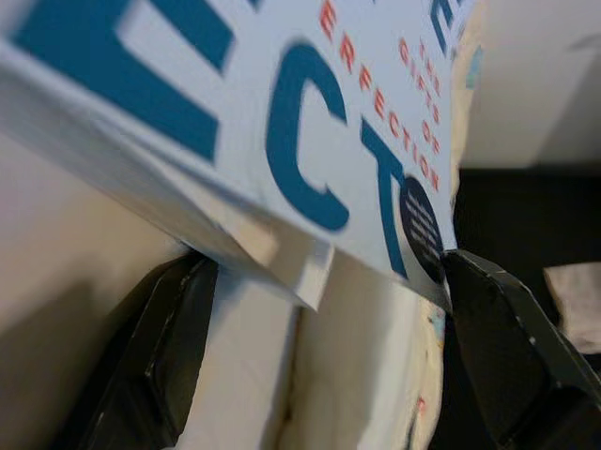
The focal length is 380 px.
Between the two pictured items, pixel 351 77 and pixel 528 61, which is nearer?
pixel 351 77

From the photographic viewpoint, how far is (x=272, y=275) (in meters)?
0.092

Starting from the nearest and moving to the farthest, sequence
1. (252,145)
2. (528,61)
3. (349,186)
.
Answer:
(252,145), (349,186), (528,61)

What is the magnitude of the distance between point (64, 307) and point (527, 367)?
0.087m

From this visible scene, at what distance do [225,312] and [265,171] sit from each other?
0.063m

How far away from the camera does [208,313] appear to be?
0.317ft

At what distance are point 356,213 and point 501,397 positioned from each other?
49 mm

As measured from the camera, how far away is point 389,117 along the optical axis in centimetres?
11.9

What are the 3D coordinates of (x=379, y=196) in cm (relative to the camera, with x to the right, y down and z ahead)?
(2.1, -0.8, 10.4)

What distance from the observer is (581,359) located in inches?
2.72

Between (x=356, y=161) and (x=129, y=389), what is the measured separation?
2.77 inches

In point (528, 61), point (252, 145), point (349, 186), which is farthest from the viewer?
point (528, 61)

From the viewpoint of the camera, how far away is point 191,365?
0.084 meters

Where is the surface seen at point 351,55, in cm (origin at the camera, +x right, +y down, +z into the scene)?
(1.3, -4.7, 10.3)

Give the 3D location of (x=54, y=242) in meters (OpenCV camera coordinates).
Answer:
(-0.047, 0.003, 0.073)

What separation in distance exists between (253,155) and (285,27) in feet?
0.104

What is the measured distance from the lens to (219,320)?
0.117m

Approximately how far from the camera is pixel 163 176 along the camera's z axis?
0.062 metres

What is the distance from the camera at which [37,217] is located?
0.231 ft

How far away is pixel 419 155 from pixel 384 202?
0.132ft

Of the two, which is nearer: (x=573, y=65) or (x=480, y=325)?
(x=480, y=325)

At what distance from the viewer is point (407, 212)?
11.5 centimetres

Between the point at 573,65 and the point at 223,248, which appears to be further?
the point at 573,65
